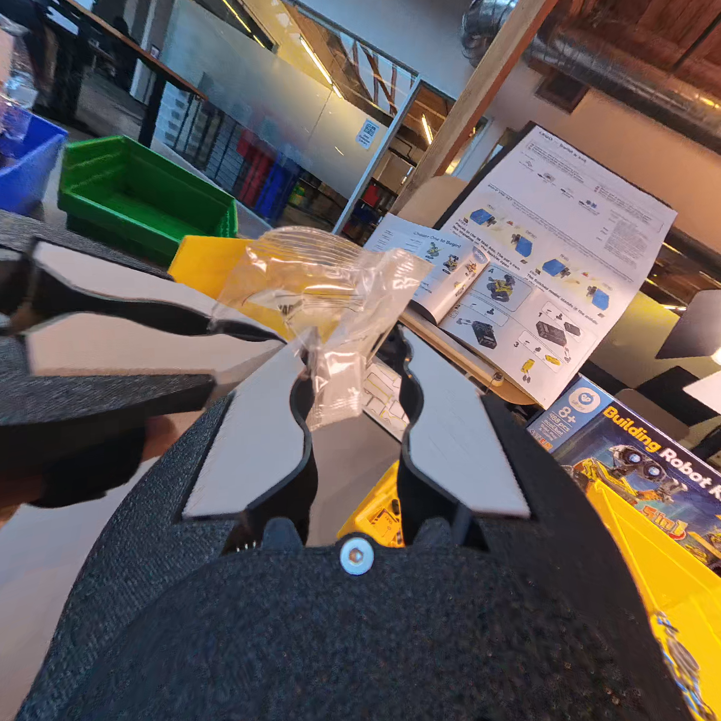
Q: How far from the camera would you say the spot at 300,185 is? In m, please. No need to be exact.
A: Close to 4.56 m.
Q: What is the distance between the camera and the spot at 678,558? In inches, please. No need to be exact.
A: The camera is 19 in from the spot at 678,558.
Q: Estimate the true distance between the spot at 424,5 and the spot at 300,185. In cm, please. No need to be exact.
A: approx 236 cm
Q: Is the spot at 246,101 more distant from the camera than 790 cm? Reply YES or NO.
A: NO.
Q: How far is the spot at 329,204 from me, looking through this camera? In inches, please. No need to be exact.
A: Depth: 185 in.
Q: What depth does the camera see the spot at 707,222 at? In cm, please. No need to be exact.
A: Its depth is about 282 cm.
